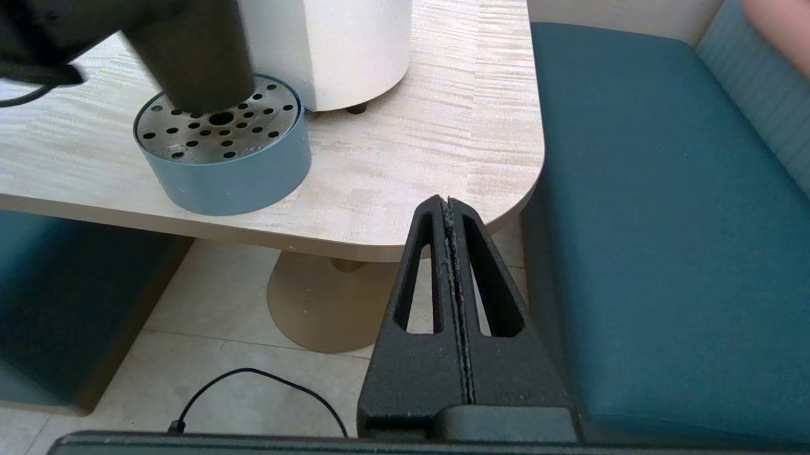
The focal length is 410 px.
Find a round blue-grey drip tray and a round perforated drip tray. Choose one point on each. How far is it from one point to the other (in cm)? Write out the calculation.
Round blue-grey drip tray: pixel (229, 157), depth: about 28.3 cm
Round perforated drip tray: pixel (190, 138), depth: about 28.9 cm
Difference across the image: about 3.4 cm
Depth difference = 28.9 - 28.3 = 0.6 cm
Distance = sqrt(difference across the image^2 + depth difference^2) = sqrt(3.4^2 + 0.6^2) = 3.5 cm
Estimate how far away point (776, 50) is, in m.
0.89
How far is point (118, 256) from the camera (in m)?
0.91
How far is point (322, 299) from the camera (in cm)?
109.2
